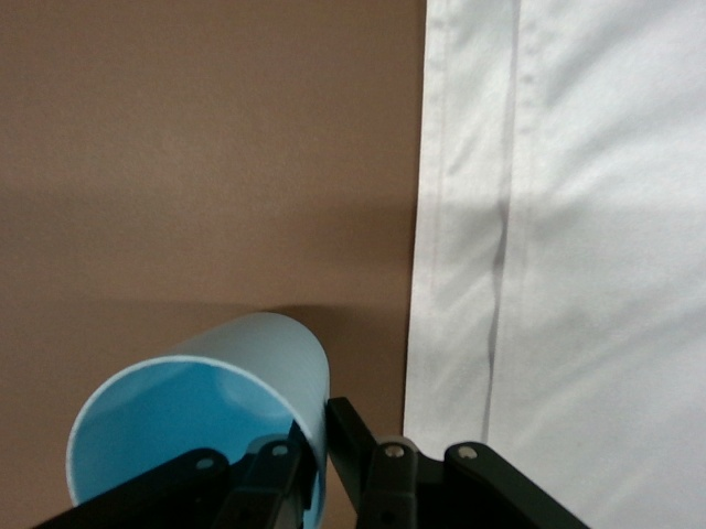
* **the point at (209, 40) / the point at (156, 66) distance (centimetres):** 2.7
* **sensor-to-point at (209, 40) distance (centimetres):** 19.2
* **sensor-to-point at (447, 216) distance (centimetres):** 20.4
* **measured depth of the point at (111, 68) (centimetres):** 19.4
